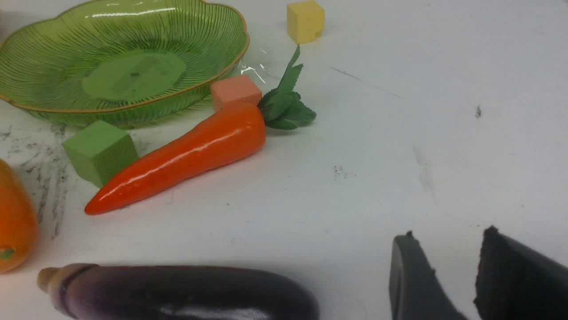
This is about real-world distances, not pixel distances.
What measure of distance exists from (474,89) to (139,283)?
0.341 m

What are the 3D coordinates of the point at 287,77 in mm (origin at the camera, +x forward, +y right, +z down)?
(337, -4, -75)

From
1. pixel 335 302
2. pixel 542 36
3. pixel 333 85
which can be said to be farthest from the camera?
pixel 542 36

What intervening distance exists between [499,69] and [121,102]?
380mm

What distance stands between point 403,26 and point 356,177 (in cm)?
27.1

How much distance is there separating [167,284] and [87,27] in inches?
14.73

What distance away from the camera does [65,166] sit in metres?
0.330

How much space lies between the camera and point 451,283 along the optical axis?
9.55 inches

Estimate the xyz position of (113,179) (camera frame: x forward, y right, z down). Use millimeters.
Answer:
(289, -128, 9)

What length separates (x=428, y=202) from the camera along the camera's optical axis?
290mm

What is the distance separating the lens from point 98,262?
263 millimetres

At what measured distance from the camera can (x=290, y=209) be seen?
0.289 metres

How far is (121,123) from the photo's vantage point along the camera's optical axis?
0.346 metres

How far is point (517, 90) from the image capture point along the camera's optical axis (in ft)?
1.265

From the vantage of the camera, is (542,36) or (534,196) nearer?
(534,196)

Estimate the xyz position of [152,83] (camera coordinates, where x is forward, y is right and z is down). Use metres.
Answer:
(0.411, -0.142, -0.085)

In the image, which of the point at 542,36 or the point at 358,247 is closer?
the point at 358,247

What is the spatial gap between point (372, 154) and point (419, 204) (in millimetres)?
61

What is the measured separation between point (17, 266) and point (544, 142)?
40.0 centimetres

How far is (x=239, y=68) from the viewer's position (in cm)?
43.8

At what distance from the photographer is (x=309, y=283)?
0.806 feet

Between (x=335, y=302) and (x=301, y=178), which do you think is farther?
(x=301, y=178)

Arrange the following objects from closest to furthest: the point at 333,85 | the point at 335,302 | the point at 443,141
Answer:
1. the point at 335,302
2. the point at 443,141
3. the point at 333,85
